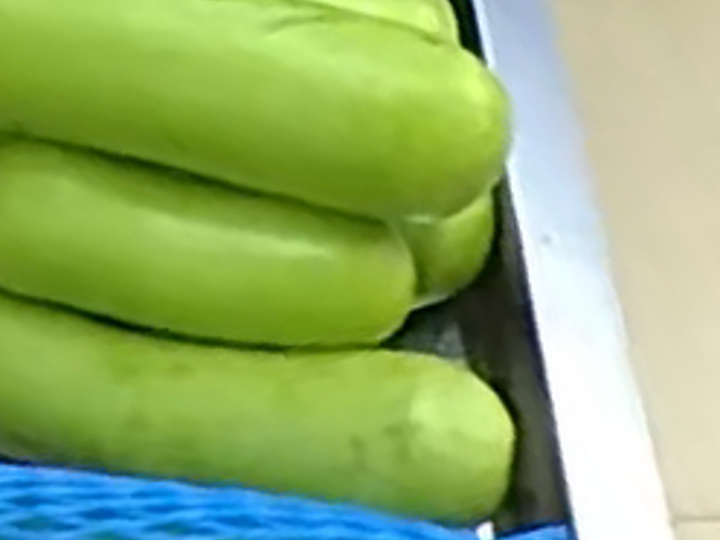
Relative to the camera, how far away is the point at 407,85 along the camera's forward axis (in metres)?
0.672

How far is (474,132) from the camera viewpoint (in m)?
0.680

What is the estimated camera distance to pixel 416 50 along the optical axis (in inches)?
26.64

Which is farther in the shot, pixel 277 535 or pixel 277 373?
pixel 277 373

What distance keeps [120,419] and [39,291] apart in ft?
0.193

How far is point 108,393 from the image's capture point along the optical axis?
683 mm

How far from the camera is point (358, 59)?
0.667m

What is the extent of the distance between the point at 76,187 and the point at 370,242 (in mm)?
106

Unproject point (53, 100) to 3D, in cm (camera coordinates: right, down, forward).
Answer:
(-10.5, -5.8, 66.1)

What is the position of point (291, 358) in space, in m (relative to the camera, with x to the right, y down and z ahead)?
(-0.025, 0.032, 0.695)

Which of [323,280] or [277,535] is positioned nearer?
[277,535]

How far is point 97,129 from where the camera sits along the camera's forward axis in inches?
26.37

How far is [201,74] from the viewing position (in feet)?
2.163

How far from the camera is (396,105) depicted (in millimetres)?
673

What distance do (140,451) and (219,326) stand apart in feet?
0.177

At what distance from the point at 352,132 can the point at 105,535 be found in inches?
9.34

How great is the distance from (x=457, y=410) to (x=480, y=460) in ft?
0.063

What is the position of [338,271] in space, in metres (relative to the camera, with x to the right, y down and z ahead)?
(-0.008, 0.001, 0.697)

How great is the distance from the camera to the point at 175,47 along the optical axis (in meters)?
0.654

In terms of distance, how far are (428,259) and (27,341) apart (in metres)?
0.158
